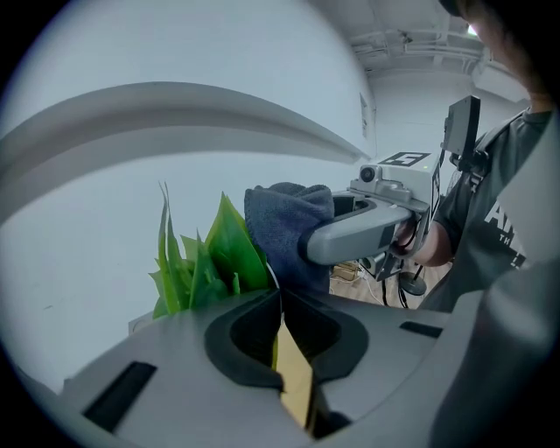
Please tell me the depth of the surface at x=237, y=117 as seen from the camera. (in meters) 0.445
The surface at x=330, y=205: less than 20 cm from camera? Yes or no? yes
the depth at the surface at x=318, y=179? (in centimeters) 100.7
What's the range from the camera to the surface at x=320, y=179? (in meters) 1.031
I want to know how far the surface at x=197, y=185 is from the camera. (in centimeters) 42.6
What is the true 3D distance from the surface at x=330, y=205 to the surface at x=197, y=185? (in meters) 0.491
